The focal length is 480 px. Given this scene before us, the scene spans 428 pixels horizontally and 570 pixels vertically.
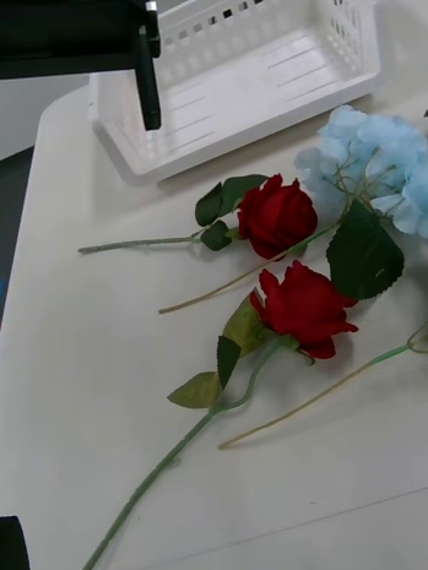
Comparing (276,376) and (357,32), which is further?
(357,32)

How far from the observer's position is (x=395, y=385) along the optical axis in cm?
37.2

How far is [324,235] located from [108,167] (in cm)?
38.9

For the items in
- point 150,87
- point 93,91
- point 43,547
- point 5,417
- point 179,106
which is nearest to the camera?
point 150,87

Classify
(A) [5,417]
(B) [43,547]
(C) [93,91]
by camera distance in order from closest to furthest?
1. (B) [43,547]
2. (A) [5,417]
3. (C) [93,91]

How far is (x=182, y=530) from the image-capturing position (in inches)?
14.41

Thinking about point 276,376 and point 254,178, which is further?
point 254,178

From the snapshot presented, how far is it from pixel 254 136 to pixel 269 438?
14.79 inches

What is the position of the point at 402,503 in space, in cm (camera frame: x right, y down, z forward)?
(12.9, 14.9, 32.0)

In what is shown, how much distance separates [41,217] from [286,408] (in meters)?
0.499

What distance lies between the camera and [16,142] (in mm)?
2618

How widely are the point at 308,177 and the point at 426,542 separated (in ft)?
1.170

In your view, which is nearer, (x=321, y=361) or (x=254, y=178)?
(x=321, y=361)

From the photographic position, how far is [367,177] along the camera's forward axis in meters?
0.448

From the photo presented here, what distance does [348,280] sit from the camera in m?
0.403

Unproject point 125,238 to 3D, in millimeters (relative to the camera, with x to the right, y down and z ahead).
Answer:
(-111, -59, 614)

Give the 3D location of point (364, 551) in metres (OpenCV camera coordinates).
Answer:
(0.100, 0.177, 0.312)

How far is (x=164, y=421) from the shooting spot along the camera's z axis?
431 mm

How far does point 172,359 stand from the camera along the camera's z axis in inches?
18.49

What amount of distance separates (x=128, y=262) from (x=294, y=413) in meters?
0.289

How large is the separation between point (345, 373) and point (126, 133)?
0.447 meters

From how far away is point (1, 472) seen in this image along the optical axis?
466 millimetres

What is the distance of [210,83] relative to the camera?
0.754 metres
